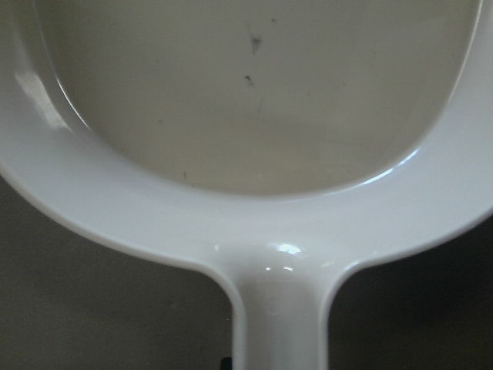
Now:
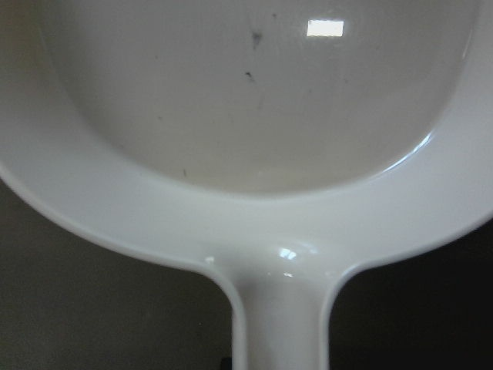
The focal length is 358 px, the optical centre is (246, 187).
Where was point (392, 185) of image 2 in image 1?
[421, 163]
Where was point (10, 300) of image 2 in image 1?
[37, 272]
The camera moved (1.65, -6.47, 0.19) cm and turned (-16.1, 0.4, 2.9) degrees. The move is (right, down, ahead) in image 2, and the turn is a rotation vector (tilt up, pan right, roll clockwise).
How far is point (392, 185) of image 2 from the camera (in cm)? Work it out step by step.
Same point in image 1: (421, 163)
Lens distortion: small
Corrected for the turn = (421, 163) rotated by (16.1, -0.4, -2.9) degrees = (425, 48)
Parallax in y = 48 − 185 = -137 px
Pixels from centre = 48 − 187 = -139 px
Depth = (focal length × move down − pixels from centre × move ahead) / parallax = (358 × (-6.47) − (-139) × 0.19) / (-137) = (-2316.26 − (-26.41)) / (-137) = -2289.85 / (-137) = 16.7 cm
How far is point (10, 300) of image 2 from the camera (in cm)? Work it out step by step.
Same point in image 1: (37, 272)
Lens distortion: small
Corrected for the turn = (37, 272) rotated by (16.1, -0.4, -2.9) degrees = (42, 180)
Parallax in y = 180 − 300 = -120 px
Pixels from centre = 180 − 187 = -7 px
Depth = (focal length × move down − pixels from centre × move ahead) / parallax = (358 × (-6.47) − (-7) × 0.19) / (-120) = (-2316.26 − (-1.33)) / (-120) = -2314.93 / (-120) = 19.3 cm
